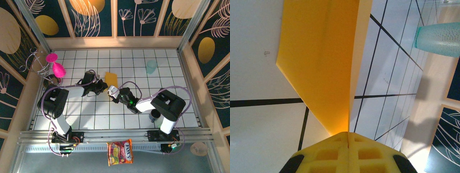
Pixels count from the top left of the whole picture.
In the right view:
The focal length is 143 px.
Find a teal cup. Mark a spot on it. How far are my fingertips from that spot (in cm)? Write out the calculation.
Where the fingertips would meet: pixel (346, 139), depth ~ 9.4 cm
Teal cup: pixel (438, 38), depth ~ 31.7 cm
Forward = object depth - fingertip depth = 31.7 - 9.4 = 22.3 cm
Right of the fingertips ~ 21.1 cm
Down from the fingertips ~ -14.5 cm
Straight-line distance = sqrt(forward**2 + right**2 + down**2) = sqrt(22.3**2 + 21.1**2 + (-14.5)**2) = 34.0 cm
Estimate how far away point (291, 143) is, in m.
0.120
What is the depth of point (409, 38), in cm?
31.3
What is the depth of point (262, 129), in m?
0.096
